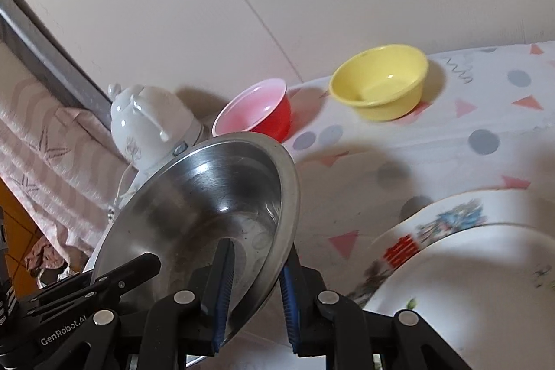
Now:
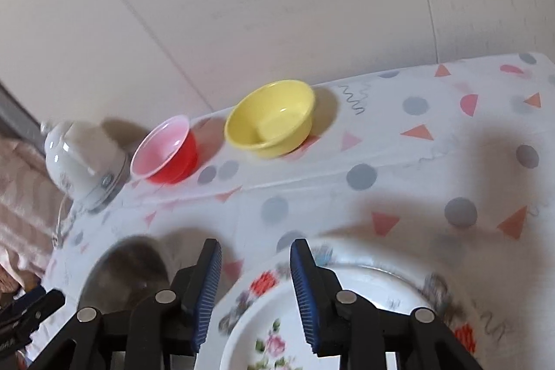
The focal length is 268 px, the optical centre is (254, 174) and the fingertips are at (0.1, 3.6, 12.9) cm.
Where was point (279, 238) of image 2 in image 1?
[403, 204]
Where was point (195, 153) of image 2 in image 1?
[289, 118]
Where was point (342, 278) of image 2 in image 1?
[491, 240]
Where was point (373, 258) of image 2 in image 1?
[525, 215]
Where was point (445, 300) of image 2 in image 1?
out of view
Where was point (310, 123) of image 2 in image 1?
[421, 89]
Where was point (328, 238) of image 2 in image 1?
[476, 195]
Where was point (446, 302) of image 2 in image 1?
out of view
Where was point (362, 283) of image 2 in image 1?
[514, 244]
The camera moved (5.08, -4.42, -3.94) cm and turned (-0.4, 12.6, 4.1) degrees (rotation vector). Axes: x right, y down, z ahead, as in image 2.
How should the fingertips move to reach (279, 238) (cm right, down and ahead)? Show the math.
Match in image 1: (403, 204)
Lens distortion: too large to triangulate
Depth by eye ~ 24.7 cm
Right of the camera = (x - centre x) * depth / focal length = (279 - 254) * 24.7 / 268 = 2.3 cm
Down from the camera = (y - centre y) * depth / focal length = (238 - 174) * 24.7 / 268 = 5.9 cm
Offset = (right, down, depth) - fingertips = (2.3, 5.9, 24.7) - (0.1, 3.6, 12.9) = (2.2, 2.3, 11.8) cm
Between the fingers? no
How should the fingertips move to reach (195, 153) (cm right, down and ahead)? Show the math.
Match in image 1: (289, 118)
Lens distortion: small
Without the rotation = (289, 118) rotated by (0.4, -12.6, -4.1) degrees = (226, 116)
Shift in y = 116 - 153 = -37 px
Pixels from centre = 116 - 174 = -58 px
Depth = (focal length * move down - pixels from centre * move ahead) / shift = (268 * (-4.42) - (-58) * (-3.94)) / (-37) = (-1184.56 - 228.52) / (-37) = -1413.08 / (-37) = 38.2 cm
Right of the camera ~ -8.7 cm
Down from the camera ~ -3.1 cm
Offset = (right, down, depth) - fingertips = (-8.7, -3.1, 38.2) - (0.1, 3.6, 12.9) = (-8.8, -6.7, 25.3) cm
Between the fingers? no
